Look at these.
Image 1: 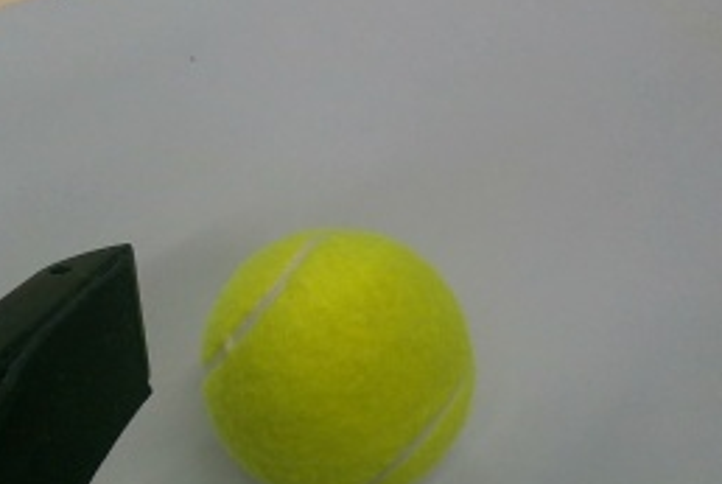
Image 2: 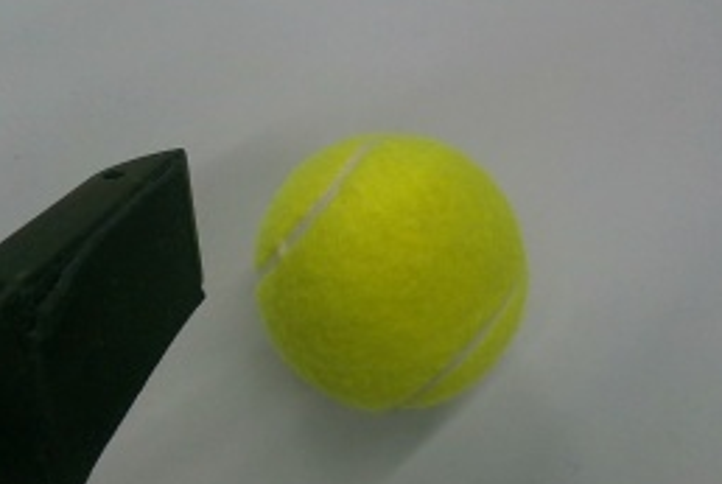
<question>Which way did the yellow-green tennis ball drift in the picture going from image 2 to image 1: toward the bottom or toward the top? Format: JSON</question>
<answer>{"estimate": "toward the bottom"}</answer>
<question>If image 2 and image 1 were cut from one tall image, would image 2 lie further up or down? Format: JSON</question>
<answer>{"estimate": "down"}</answer>
